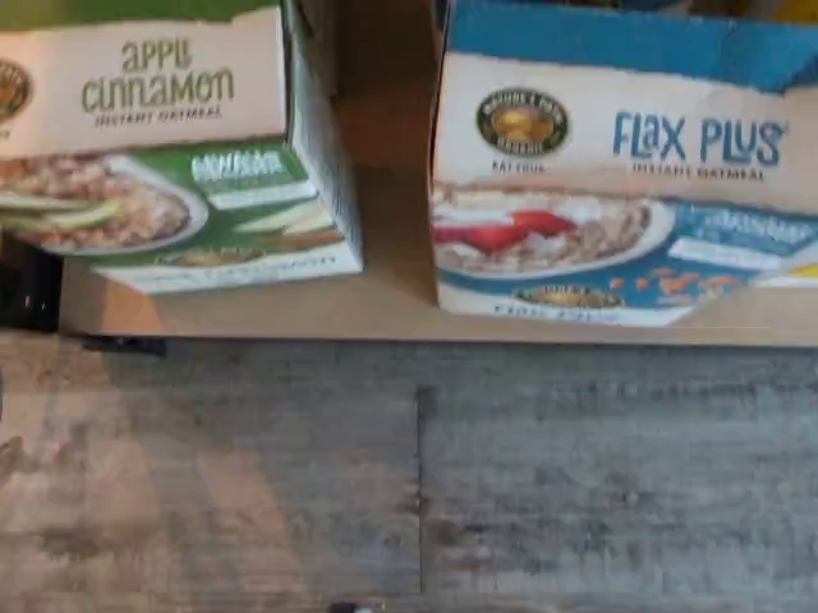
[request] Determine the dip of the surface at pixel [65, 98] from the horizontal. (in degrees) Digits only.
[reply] 5
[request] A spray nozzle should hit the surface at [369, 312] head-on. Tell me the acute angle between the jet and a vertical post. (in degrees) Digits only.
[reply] 0
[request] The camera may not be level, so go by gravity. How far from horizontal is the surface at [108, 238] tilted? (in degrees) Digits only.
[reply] 87
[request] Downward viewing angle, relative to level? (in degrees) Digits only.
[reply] 83
